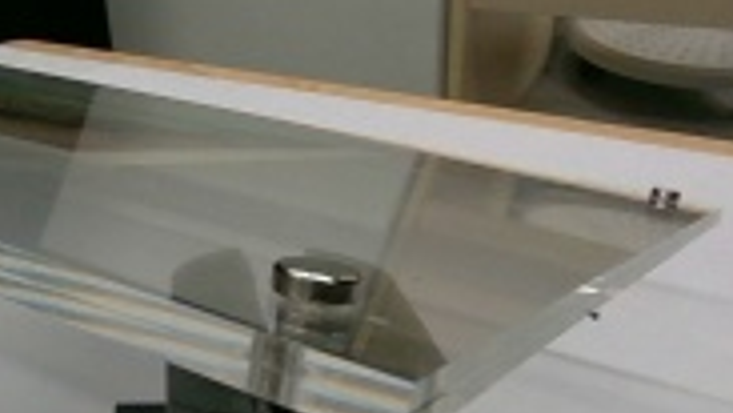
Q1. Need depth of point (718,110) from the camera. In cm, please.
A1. 184.6 cm

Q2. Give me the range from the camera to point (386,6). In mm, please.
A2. 1521 mm

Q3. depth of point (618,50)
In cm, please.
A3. 184.8 cm

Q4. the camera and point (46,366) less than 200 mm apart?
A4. nope

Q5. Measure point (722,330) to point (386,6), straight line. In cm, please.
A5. 125.1 cm

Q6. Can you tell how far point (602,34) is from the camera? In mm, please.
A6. 1913 mm

